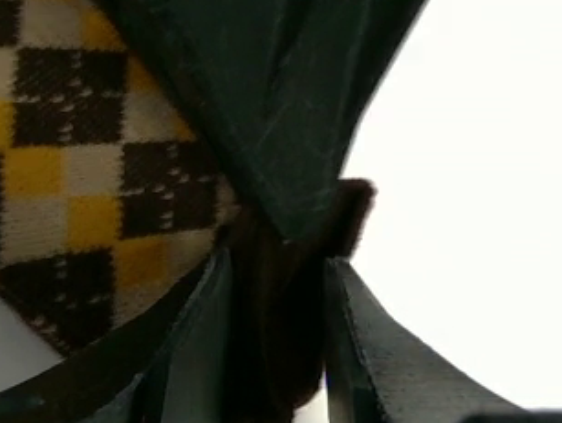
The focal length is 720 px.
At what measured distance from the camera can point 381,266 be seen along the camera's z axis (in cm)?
20.6

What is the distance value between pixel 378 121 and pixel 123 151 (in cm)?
9.2

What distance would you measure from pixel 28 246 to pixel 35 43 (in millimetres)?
45

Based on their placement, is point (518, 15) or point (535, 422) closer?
point (535, 422)

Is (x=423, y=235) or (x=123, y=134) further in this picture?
(x=423, y=235)

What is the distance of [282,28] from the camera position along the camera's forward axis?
127mm

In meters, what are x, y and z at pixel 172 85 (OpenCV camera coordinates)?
(-0.019, -0.023, 0.130)

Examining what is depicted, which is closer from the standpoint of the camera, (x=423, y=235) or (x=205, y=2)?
(x=205, y=2)

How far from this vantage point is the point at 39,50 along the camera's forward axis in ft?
0.516

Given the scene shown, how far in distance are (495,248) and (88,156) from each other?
14.1 centimetres

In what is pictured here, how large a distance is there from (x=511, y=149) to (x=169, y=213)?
0.148 meters

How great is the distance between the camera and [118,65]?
16.5cm

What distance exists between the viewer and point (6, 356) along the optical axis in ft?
0.470

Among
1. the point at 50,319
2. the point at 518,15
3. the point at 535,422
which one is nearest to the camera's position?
the point at 535,422

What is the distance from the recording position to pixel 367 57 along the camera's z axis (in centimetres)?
14.2

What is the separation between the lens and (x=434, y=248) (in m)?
0.221

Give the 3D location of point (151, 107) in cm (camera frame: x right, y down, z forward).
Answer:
(-3.0, -2.4, 16.7)

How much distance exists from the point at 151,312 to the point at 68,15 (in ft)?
0.278

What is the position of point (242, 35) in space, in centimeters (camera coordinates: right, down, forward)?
(-0.7, -3.0, 12.3)

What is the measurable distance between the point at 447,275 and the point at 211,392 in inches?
4.59

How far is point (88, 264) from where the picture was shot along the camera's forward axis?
0.501 feet

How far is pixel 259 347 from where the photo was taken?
15.0 centimetres

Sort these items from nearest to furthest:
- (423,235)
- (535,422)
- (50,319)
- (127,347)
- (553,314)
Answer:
(535,422) < (127,347) < (50,319) < (423,235) < (553,314)
